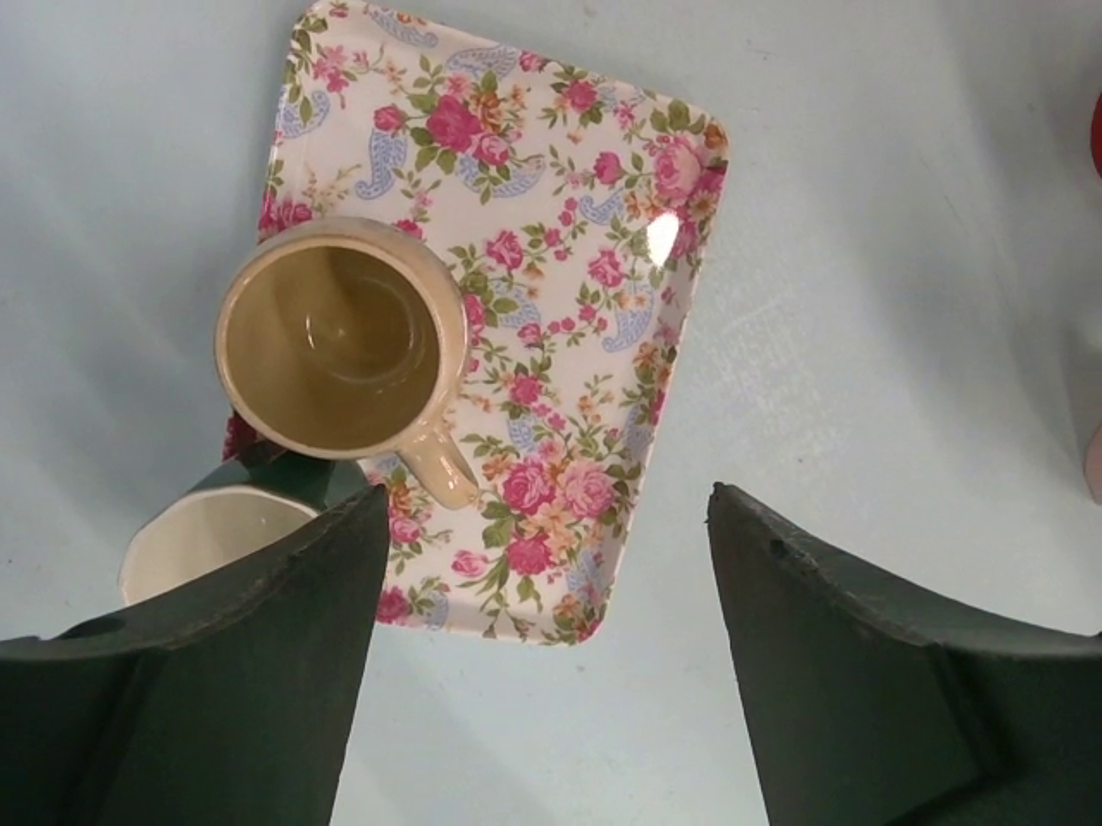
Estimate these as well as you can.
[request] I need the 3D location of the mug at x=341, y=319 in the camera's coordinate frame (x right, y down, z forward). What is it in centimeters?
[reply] (-10.2, -4.7, 32.0)
